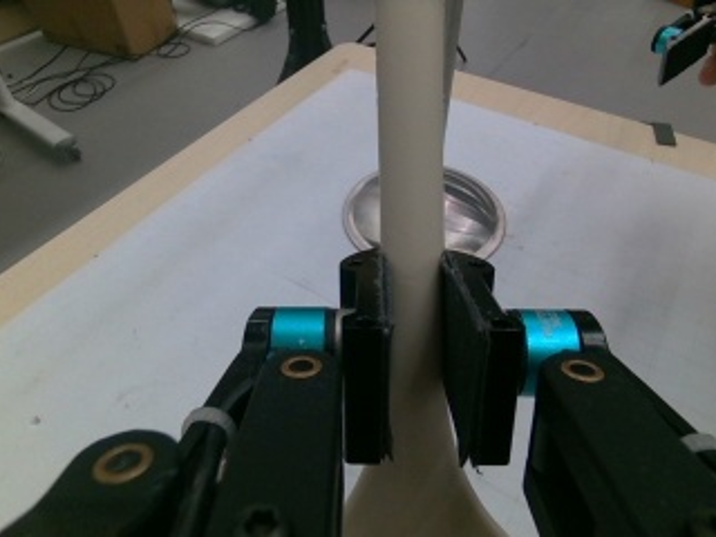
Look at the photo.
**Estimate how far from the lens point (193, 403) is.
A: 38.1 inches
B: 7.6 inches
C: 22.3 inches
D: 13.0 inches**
D

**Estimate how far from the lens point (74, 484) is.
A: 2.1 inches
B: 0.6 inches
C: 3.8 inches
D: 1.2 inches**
A

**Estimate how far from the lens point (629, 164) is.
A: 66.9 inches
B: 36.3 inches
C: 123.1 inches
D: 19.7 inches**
D

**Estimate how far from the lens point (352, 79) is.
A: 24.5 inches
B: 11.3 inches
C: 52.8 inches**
A

